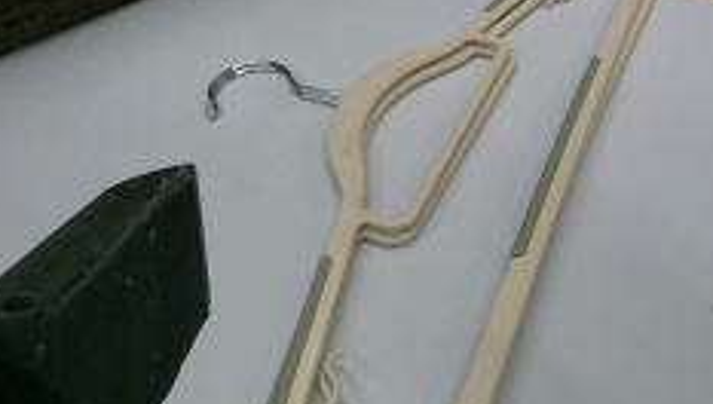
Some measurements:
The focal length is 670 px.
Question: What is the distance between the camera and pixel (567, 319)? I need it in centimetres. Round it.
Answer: about 25 centimetres

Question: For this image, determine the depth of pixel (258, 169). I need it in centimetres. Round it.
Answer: about 33 centimetres

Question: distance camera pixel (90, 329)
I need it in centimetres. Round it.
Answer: about 7 centimetres

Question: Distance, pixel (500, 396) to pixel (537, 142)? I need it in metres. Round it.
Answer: about 0.14 metres

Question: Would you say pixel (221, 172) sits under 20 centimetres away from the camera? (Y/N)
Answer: N

